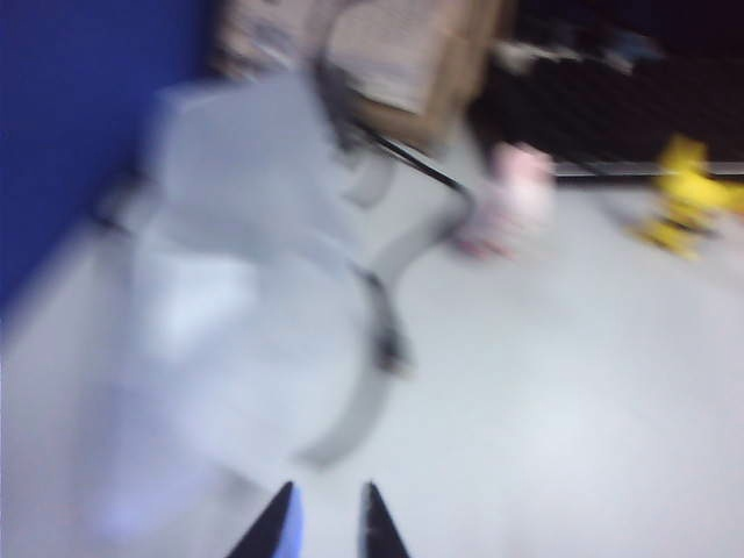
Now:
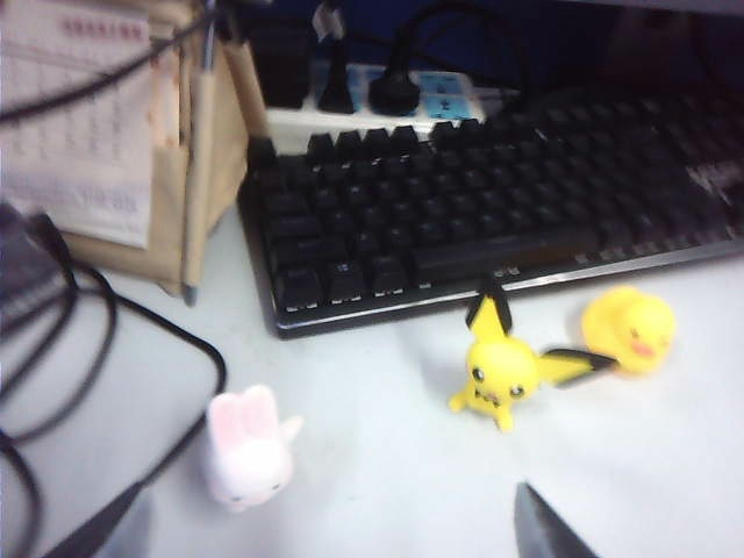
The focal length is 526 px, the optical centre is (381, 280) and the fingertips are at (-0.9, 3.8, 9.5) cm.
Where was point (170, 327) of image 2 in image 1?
[431, 173]
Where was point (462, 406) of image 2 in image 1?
[648, 239]
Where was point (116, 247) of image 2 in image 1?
[398, 112]
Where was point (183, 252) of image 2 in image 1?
[447, 120]
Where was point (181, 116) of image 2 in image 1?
[472, 17]
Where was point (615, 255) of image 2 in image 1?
out of view
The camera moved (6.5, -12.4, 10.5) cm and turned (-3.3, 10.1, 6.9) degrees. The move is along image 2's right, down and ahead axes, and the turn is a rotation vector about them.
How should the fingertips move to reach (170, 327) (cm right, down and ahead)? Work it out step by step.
Match in image 1: (431, 173)
Lens distortion: small
With the camera's turn undone = (431, 173) rotated by (3.3, -10.1, -6.9) degrees = (323, 141)
Shift in y = 141 - 327 = -186 px
Pixels from centre = 141 - 280 = -139 px
Depth = (focal length × move down - pixels from centre × move ahead) / shift = (526 × (-12.4) - (-139) × 10.5) / (-186) = (-6522.4 - (-1459.5)) / (-186) = -5062.9 / (-186) = 27.2 cm
Right of the camera = (x - centre x) × depth / focal length = (170 - 381) × 27.2 / 526 = -10.9 cm
Down from the camera = (y - centre y) × depth / focal length = (327 - 280) × 27.2 / 526 = 2.4 cm
Offset = (right, down, depth) - fingertips = (-10.9, 2.4, 27.2) - (-0.9, 3.8, 9.5) = (-10.0, -1.4, 17.7) cm
Between the fingers? no
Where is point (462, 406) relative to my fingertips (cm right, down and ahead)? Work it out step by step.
Match in image 1: (648, 239)
Lens distortion: small
With the camera's turn undone = (648, 239) rotated by (3.3, -10.1, -6.9) degrees = (534, 188)
Shift in y = 188 - 406 = -218 px
Pixels from centre = 188 - 280 = -92 px
Depth = (focal length × move down - pixels from centre × move ahead) / shift = (526 × (-12.4) - (-92) × 10.5) / (-218) = (-6522.4 - (-966)) / (-218) = -5556.4 / (-218) = 25.5 cm
Right of the camera = (x - centre x) × depth / focal length = (462 - 381) × 25.5 / 526 = 3.9 cm
Down from the camera = (y - centre y) × depth / focal length = (406 - 280) × 25.5 / 526 = 6.1 cm
Offset = (right, down, depth) - fingertips = (3.9, 6.1, 25.5) - (-0.9, 3.8, 9.5) = (4.8, 2.3, 16.0) cm
Between the fingers? no
